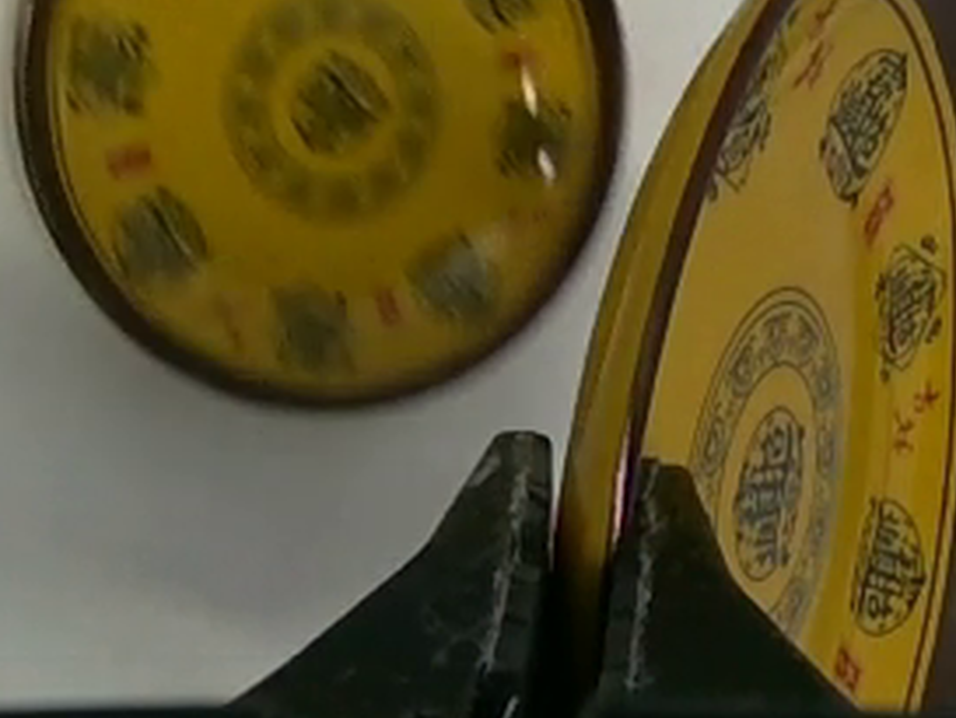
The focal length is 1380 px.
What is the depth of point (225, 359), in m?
0.317
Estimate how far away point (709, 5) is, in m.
0.390
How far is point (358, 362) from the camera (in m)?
0.339
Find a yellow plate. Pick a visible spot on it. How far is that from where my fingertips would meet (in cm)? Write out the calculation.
Where the fingertips would meet: at (599, 486), depth ≈ 14.9 cm
Yellow plate: at (323, 57), depth ≈ 32.3 cm
Forward = object depth - fingertip depth = 32.3 - 14.9 = 17.4 cm
Right of the fingertips ≈ -7.2 cm
Down from the fingertips ≈ -8.1 cm
Straight-line distance = √(forward² + right² + down²) = √(17.4² + (-7.2)² + (-8.1)²) = 20.5 cm
